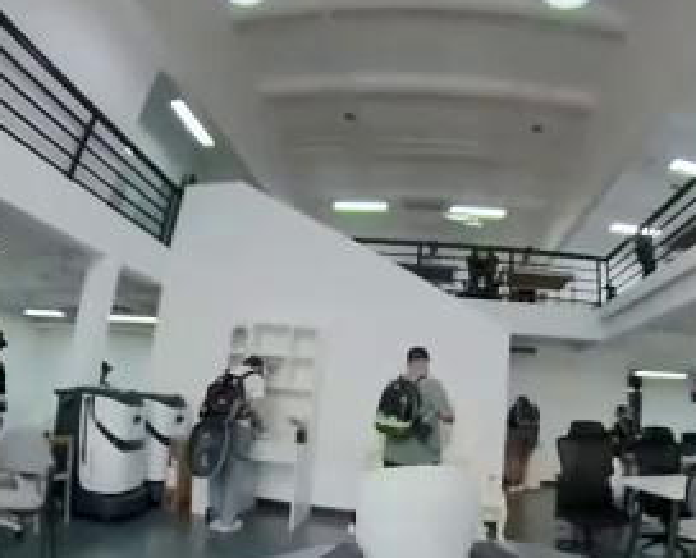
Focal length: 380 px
Input: Need to know if the point at column 502, row 88 is further from the camera than the point at column 203, row 198.
Output: Yes.
Input: Tell me the distance from the viewpoint to the point at column 195, row 101.
Output: ~16.6 feet.
Input: Is the point at column 518, row 385 more than 40 feet from where the picture was taken?
Output: No.
